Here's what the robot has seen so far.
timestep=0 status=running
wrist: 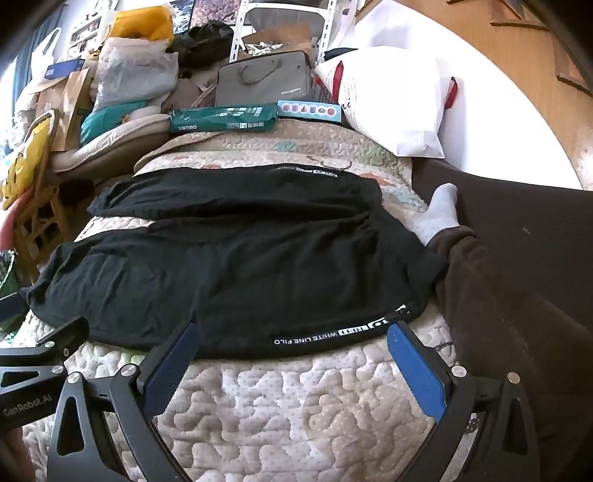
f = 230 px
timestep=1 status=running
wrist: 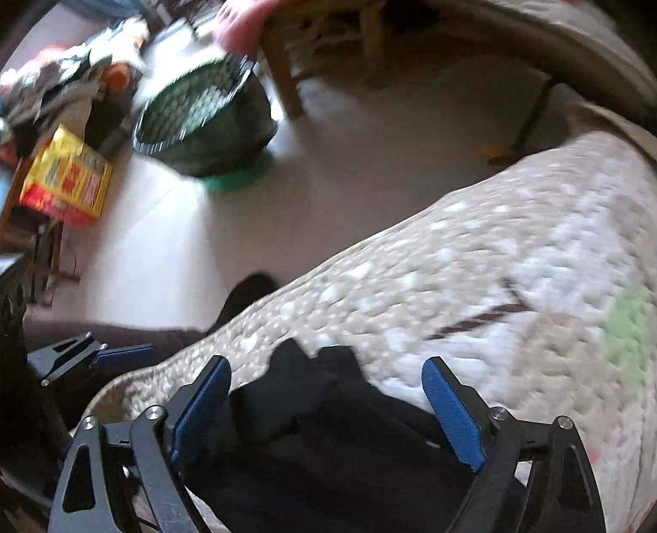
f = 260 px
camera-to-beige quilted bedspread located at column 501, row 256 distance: 12.5 cm.
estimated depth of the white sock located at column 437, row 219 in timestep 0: 28.2 cm.
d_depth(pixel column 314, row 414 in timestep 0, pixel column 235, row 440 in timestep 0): 2.2 cm.
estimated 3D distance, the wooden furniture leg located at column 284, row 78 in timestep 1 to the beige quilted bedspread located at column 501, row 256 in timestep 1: 59.5 cm.
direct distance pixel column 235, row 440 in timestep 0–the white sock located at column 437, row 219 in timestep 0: 35.0 cm.
